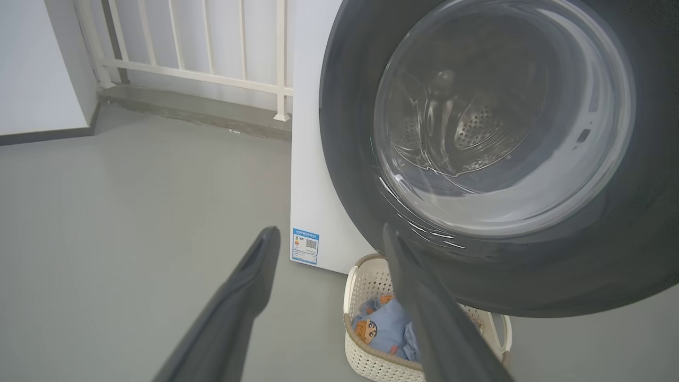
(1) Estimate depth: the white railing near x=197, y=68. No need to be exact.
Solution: ~126cm.
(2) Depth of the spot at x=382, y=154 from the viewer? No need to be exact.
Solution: ~48cm.
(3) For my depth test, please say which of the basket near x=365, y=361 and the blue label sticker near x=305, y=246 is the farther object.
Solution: The blue label sticker.
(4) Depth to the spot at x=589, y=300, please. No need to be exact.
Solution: ~39cm.
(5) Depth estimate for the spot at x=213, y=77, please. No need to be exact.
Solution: ~125cm.
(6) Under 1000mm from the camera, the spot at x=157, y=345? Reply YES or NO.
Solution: YES.
